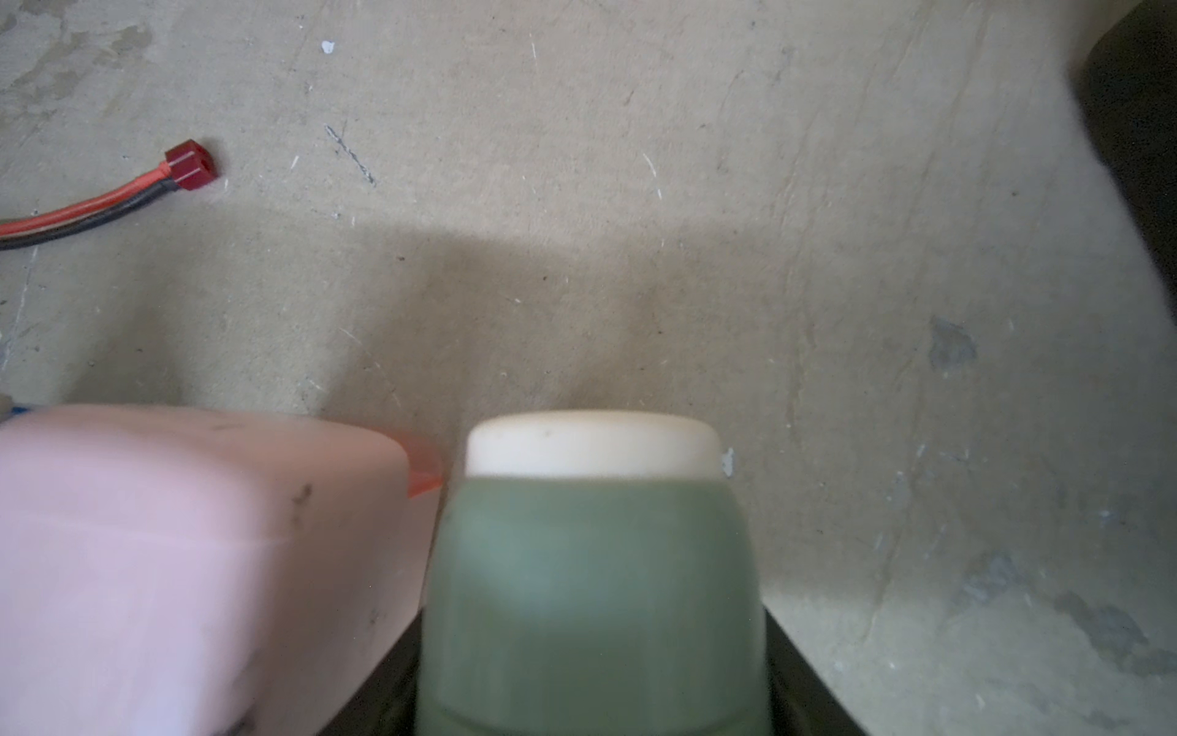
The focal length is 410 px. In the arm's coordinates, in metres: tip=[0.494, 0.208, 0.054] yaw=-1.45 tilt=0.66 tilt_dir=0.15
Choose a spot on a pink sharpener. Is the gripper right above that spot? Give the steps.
Pink sharpener: at (190, 541)
Going straight down, the gripper lands at: (590, 562)
Offset right in the image ≈ -0.057 m
Offset up in the image ≈ 0.019 m
Image right, in the arm's axes = (cos(yaw), sin(yaw)) = (cos(-1.45), sin(-1.45)) = (0.121, -0.993)
Image up, in the arm's axes = (-sin(yaw), cos(yaw)) = (0.993, 0.121)
Move = offset right · image right + offset up · image up = -0.057 · (0.121, -0.993) + 0.019 · (0.993, 0.121) = (0.012, 0.059) m
New position = tip + move = (0.494, 0.208) + (0.012, 0.059) = (0.506, 0.267) m
Distance to move = √(0.012² + 0.059²) = 0.060 m
Lined up (within 0.02 m)? 0.060 ≥ 0.02, so no
